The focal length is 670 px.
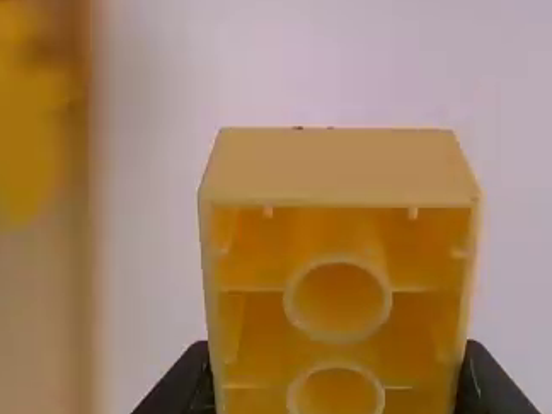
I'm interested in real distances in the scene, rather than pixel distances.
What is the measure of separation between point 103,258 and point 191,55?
0.062m

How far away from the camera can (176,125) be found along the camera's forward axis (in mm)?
188

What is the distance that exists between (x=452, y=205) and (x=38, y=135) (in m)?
0.122

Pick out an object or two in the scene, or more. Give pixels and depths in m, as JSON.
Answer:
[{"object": "yellow block", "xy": [338, 345], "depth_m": 0.085}]

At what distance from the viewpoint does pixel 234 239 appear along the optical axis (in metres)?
0.081

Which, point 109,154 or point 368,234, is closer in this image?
point 368,234

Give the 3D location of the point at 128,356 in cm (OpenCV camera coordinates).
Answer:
(-4.3, 4.4, 20.5)

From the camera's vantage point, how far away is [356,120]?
0.676 feet

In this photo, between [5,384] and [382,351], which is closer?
[382,351]

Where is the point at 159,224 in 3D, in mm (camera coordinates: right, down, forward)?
(-33, 4, 196)

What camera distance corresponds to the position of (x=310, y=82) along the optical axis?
197mm

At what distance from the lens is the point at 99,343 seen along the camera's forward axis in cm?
20.1

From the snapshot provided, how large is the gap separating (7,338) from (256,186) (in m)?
0.138

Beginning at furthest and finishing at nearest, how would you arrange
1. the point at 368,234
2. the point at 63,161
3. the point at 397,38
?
the point at 397,38
the point at 63,161
the point at 368,234

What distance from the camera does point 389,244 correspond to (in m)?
0.079

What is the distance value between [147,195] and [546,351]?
0.171 metres

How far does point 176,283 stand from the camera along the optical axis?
0.203m

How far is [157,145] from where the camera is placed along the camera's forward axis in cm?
18.9
